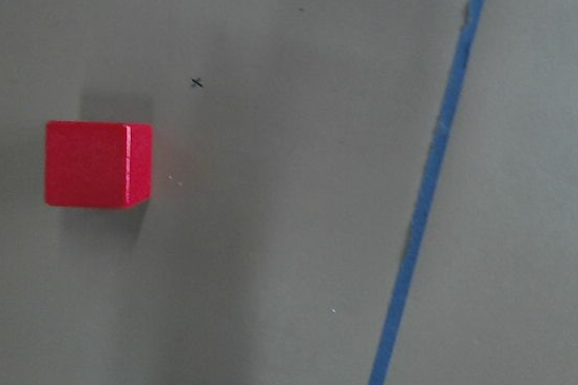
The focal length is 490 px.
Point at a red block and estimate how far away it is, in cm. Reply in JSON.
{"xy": [97, 161], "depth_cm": 28.2}
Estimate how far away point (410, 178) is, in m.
0.324
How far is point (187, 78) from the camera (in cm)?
32.8
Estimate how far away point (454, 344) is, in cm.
32.7
